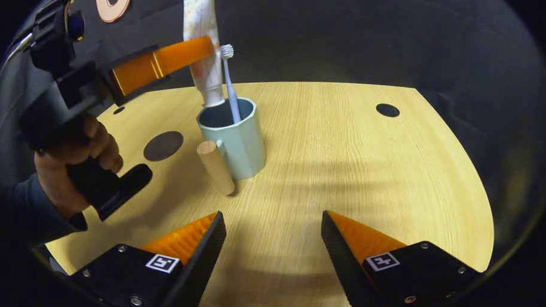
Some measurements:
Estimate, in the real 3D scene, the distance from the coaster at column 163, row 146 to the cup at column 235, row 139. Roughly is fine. About 22 centimeters
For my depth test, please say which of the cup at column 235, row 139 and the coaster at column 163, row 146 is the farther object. The coaster
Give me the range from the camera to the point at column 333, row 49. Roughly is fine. About 36 centimeters
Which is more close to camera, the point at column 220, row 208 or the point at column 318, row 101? The point at column 220, row 208
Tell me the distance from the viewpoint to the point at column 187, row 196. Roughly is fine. About 25 centimeters
